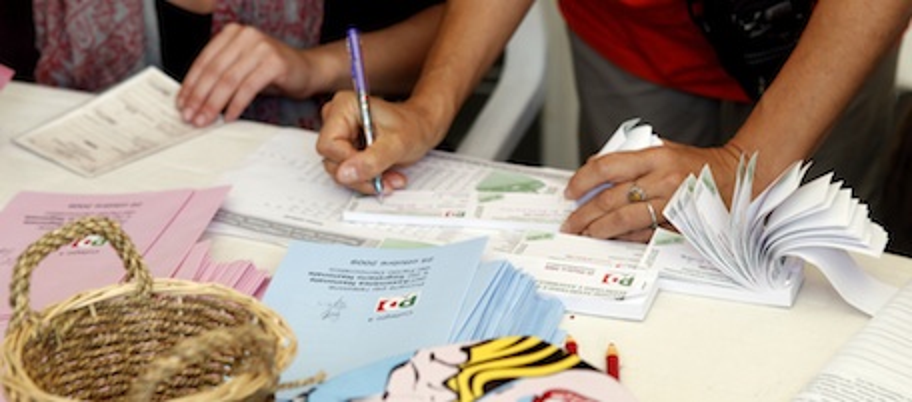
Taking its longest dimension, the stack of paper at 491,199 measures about 25 centimeters.
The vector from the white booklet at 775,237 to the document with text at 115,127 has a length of 63 centimeters.
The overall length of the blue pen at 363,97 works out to 14 centimeters.
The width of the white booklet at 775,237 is 10 centimeters.
